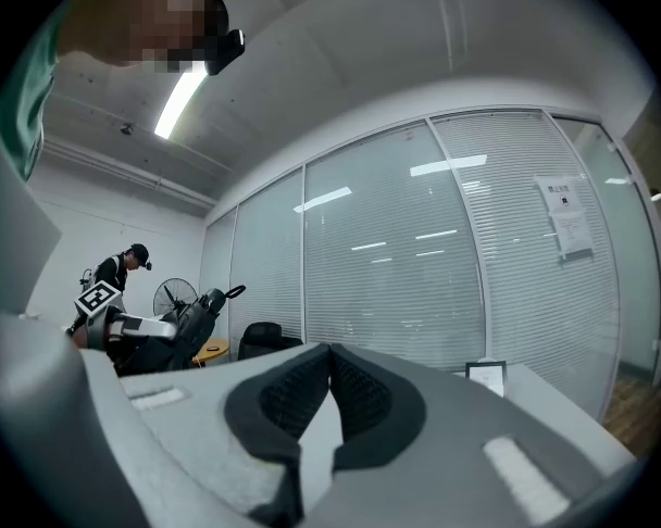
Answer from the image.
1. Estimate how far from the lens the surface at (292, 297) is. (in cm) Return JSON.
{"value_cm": 121.4}
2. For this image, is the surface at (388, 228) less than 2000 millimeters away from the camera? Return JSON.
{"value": true}
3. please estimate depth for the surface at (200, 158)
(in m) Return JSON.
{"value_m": 2.143}
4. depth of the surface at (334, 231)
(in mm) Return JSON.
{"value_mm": 1135}
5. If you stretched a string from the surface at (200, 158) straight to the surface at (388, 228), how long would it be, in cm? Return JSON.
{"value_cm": 334.0}
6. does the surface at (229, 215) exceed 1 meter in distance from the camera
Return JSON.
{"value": true}
